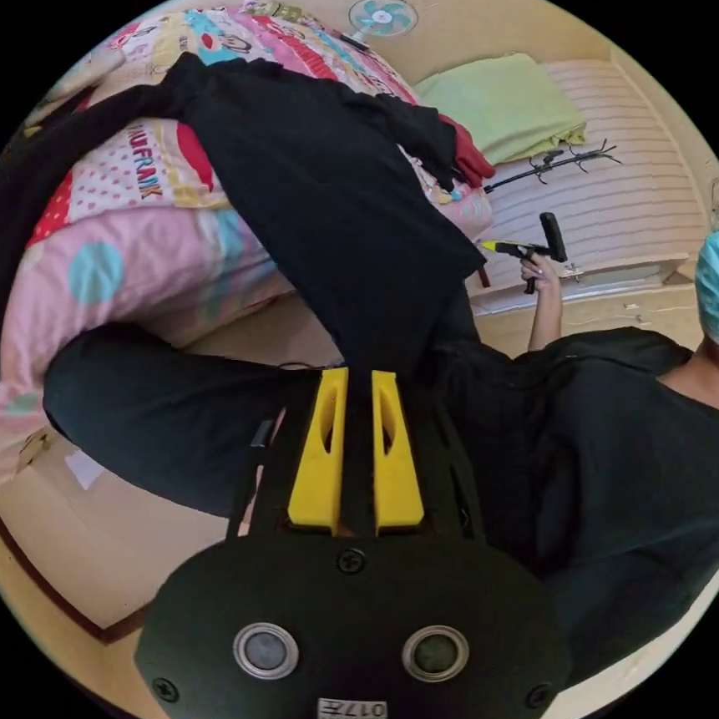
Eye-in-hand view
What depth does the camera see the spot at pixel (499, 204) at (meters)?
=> 2.190 m
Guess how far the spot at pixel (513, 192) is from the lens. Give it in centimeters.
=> 198.5 cm
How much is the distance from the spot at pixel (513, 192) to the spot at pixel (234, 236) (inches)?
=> 123.8 in
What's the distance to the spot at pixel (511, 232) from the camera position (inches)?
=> 90.7 in
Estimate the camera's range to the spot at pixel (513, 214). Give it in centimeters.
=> 214.4 cm
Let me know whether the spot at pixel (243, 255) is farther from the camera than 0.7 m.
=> nope
